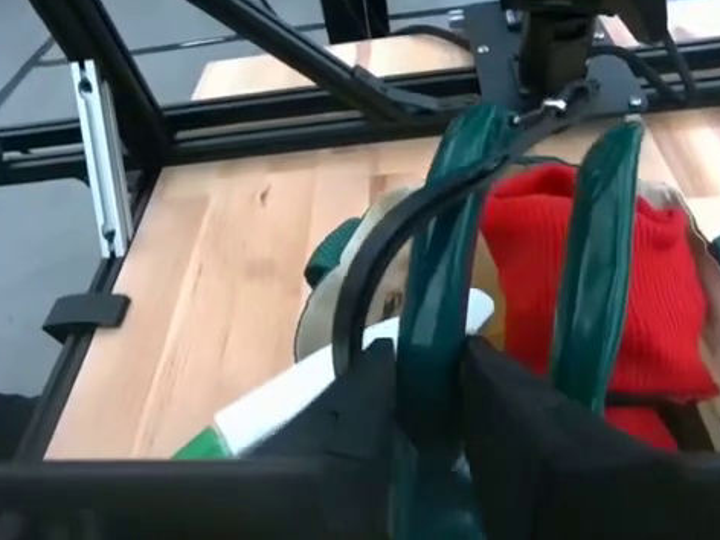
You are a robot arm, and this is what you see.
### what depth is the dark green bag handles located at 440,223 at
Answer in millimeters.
about 103mm

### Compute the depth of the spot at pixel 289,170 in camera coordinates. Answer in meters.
about 0.433m

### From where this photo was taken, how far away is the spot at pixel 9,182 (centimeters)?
about 48.6cm

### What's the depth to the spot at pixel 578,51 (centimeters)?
about 37.9cm

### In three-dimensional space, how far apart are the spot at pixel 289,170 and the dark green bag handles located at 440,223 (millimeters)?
about 348mm

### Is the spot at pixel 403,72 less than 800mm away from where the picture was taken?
yes

